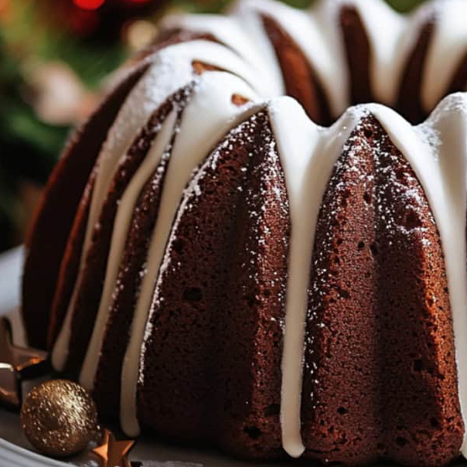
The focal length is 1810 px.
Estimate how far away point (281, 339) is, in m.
0.59
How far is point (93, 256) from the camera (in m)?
0.63
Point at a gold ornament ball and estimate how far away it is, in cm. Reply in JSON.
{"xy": [59, 417], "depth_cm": 57.5}
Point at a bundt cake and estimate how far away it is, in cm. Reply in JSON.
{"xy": [373, 235], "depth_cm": 59.4}
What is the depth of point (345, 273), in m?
0.59
